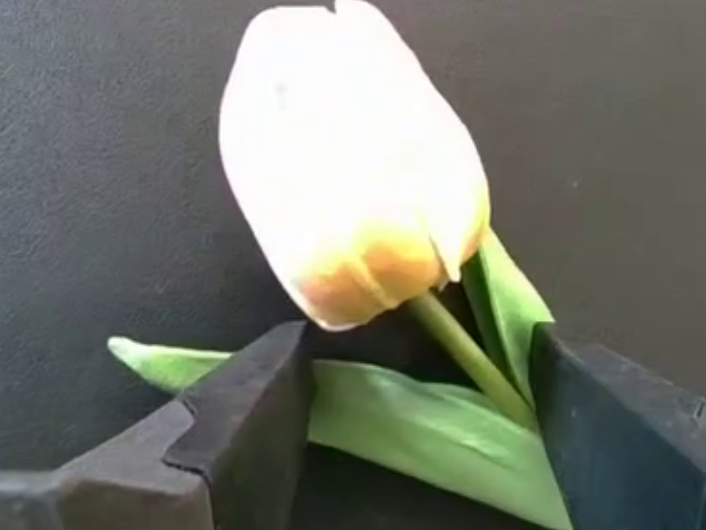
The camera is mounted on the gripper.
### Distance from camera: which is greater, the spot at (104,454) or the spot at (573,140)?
The spot at (573,140)

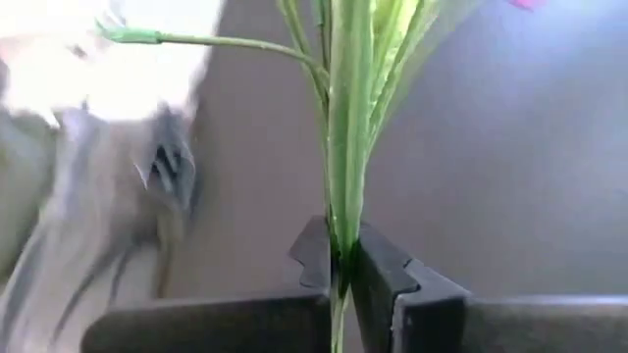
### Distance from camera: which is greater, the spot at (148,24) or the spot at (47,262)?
The spot at (148,24)

